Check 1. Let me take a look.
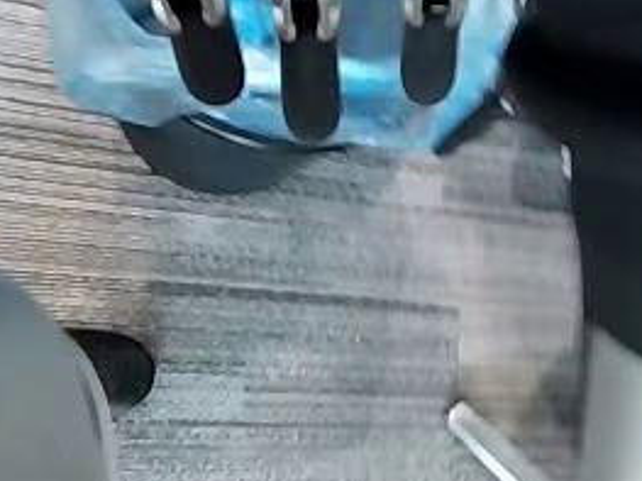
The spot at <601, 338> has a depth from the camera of 6.9 centimetres.
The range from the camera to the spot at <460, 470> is 63.5 centimetres.
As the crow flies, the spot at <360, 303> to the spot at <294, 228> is 8.5 centimetres.
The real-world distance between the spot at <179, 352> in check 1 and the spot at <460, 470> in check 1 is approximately 26.3 centimetres.
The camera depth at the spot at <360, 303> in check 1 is 62.5 centimetres.
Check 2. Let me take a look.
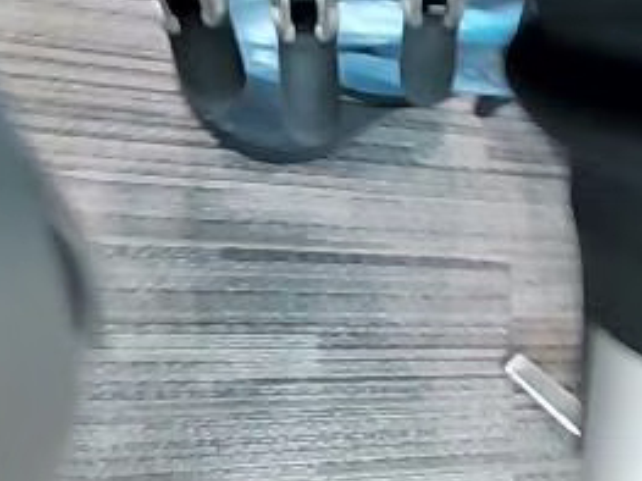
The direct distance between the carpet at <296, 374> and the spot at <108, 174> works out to 21.5 centimetres.
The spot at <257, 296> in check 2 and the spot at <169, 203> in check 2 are 10.1 centimetres apart.
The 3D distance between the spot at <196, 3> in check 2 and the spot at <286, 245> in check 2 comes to 47.1 centimetres.
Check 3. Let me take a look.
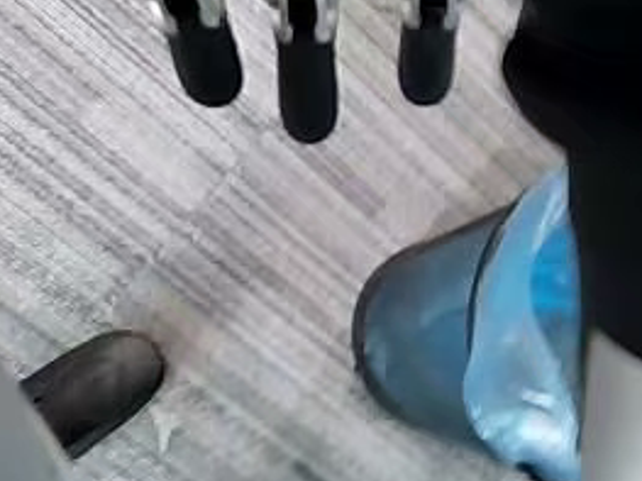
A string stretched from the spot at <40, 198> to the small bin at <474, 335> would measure 33.6 centimetres.
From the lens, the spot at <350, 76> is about 64.5 centimetres away.
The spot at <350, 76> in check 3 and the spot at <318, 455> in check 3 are 32.2 centimetres apart.
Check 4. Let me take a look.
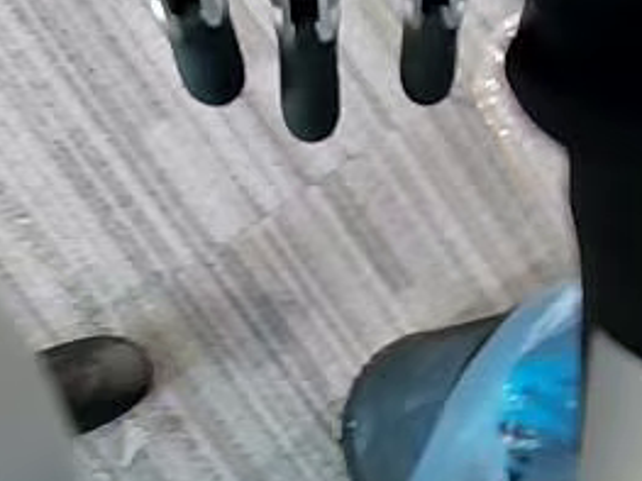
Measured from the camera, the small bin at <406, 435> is 49.1 centimetres away.
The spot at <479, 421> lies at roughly 34.0 centimetres from the camera.
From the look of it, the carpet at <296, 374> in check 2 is 60.7 centimetres from the camera.
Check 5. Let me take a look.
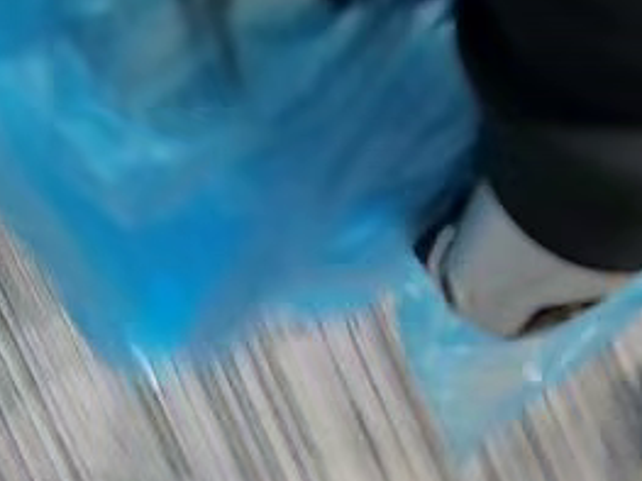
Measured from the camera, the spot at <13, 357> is 53.9 centimetres away.
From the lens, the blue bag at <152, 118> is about 10.0 centimetres away.
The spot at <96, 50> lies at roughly 9.6 centimetres from the camera.
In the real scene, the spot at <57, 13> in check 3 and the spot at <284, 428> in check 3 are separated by 36.1 centimetres, point to point.
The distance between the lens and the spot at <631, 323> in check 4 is 5.9 centimetres.
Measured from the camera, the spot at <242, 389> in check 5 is 58.3 centimetres away.
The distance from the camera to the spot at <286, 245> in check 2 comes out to 61.7 centimetres.
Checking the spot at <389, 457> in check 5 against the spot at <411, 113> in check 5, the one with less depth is the spot at <411, 113> in check 5.
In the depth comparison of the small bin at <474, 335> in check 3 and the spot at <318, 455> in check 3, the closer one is the small bin at <474, 335> in check 3.
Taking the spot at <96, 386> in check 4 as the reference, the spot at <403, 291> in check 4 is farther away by 11.0 centimetres.
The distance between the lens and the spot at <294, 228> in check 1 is 61.6 centimetres.
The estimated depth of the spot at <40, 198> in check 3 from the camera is 55.5 centimetres.
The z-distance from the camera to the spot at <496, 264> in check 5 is 8.9 centimetres.
